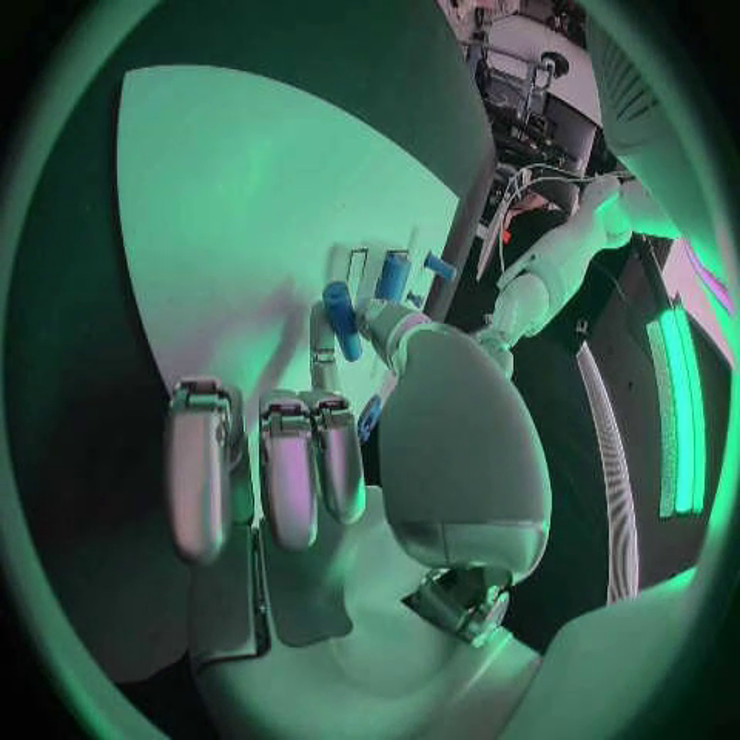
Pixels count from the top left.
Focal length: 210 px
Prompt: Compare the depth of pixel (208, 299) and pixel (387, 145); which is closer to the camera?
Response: pixel (208, 299)

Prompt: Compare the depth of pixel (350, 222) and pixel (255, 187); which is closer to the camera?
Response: pixel (255, 187)

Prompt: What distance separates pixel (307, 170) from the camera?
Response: roughly 85 millimetres

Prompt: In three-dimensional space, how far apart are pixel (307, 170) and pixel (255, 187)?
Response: roughly 30 millimetres

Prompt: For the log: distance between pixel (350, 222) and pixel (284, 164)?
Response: roughly 61 millimetres

